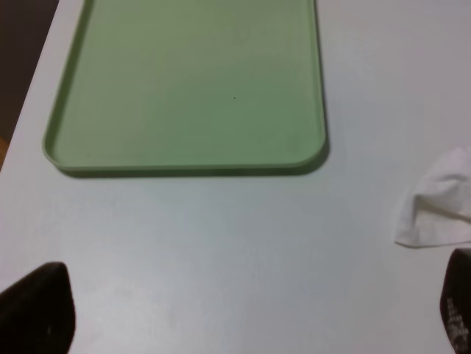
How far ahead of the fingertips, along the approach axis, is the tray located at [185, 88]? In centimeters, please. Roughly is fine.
32

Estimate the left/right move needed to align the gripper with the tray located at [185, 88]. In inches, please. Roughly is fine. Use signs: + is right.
-2

